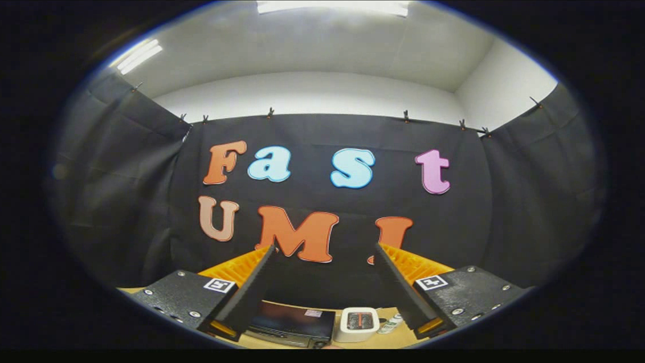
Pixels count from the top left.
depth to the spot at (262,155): 79.5 centimetres
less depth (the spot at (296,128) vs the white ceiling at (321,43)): the spot at (296,128)
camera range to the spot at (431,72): 136.1 centimetres
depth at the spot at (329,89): 153.2 centimetres
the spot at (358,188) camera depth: 70.5 centimetres
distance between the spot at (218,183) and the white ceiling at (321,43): 156.0 centimetres
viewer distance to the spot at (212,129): 90.2 centimetres
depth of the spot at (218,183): 78.5 centimetres
